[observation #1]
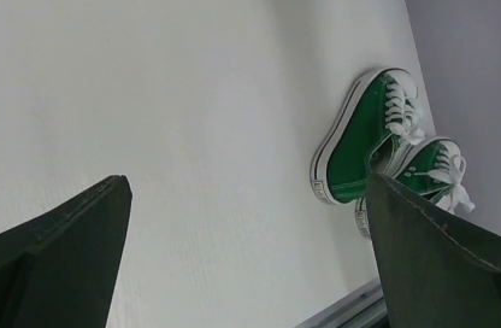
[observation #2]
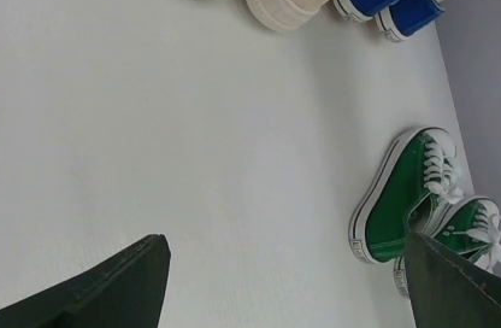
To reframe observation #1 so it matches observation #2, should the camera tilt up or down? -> up
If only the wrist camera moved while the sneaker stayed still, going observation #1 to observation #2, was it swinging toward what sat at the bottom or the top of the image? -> the top
